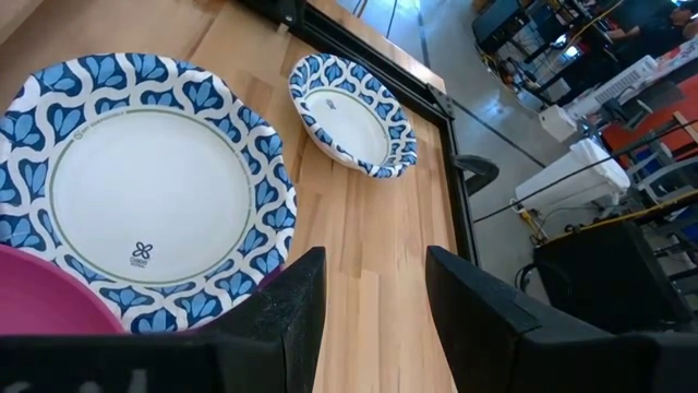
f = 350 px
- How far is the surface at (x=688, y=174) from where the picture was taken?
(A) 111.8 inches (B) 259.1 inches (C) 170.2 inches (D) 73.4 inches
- A
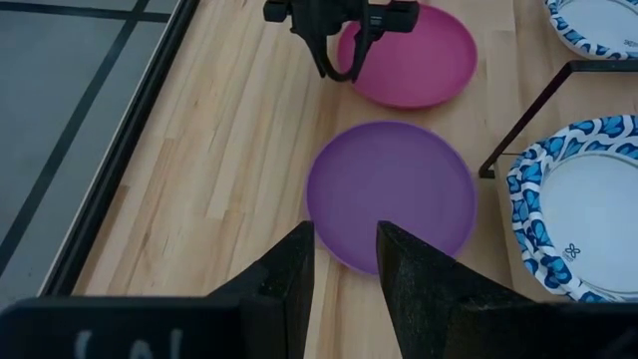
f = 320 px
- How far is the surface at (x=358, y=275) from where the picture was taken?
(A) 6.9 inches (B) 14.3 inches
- B
